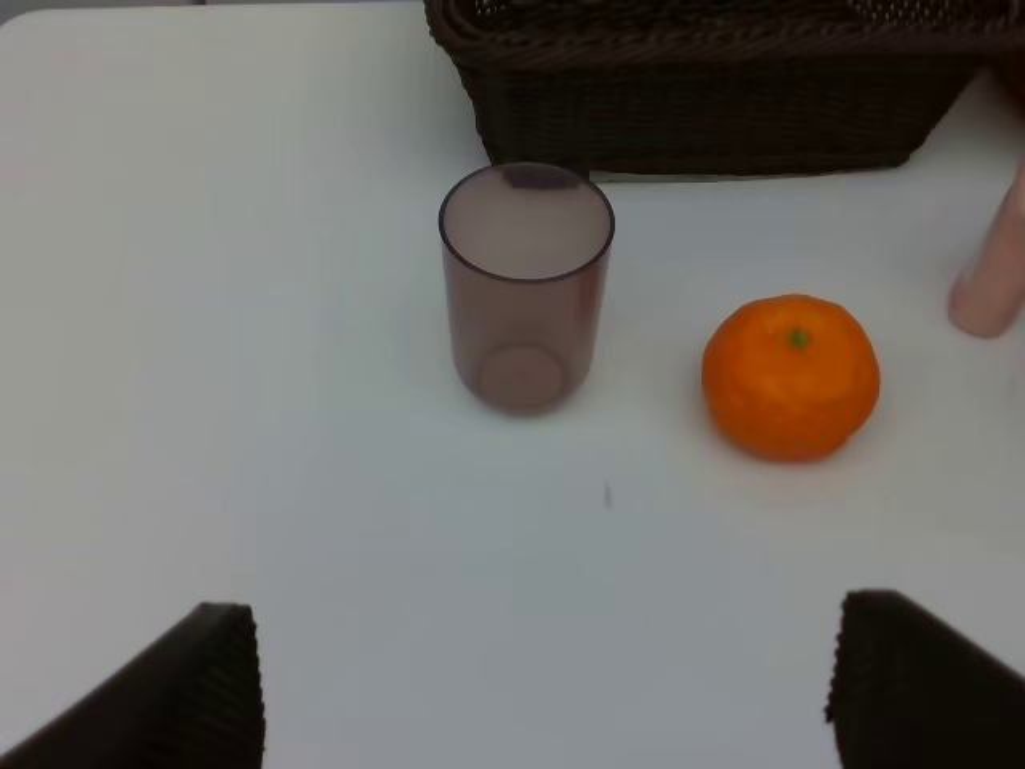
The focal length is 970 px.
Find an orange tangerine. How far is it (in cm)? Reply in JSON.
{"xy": [791, 378], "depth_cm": 40.1}
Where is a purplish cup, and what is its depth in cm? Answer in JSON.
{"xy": [526, 285], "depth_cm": 36.7}
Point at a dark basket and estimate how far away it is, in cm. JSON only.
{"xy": [705, 112], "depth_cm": 49.5}
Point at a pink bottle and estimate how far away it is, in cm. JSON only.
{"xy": [995, 273], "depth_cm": 45.3}
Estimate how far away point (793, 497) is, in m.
0.42
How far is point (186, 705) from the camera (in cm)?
9.5
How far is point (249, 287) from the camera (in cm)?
48.4
